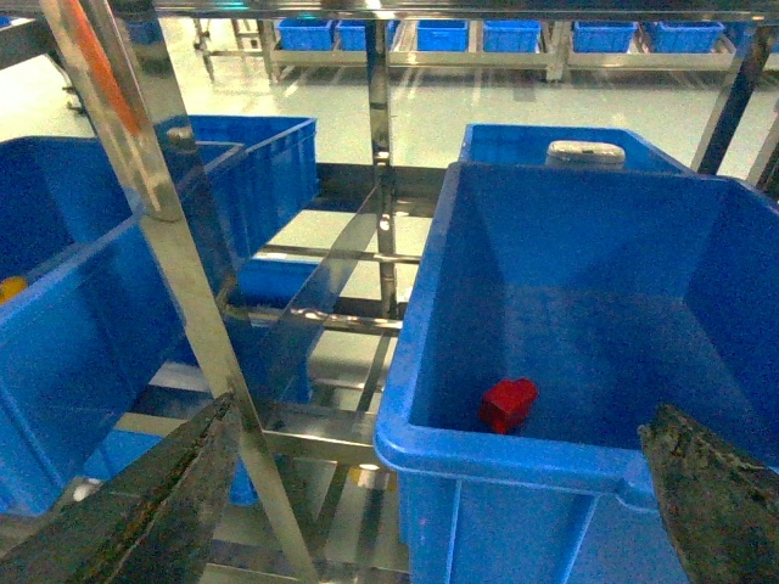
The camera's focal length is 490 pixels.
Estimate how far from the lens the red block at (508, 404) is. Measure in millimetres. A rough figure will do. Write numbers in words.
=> four hundred fifty millimetres
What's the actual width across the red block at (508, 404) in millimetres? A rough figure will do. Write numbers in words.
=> sixty millimetres
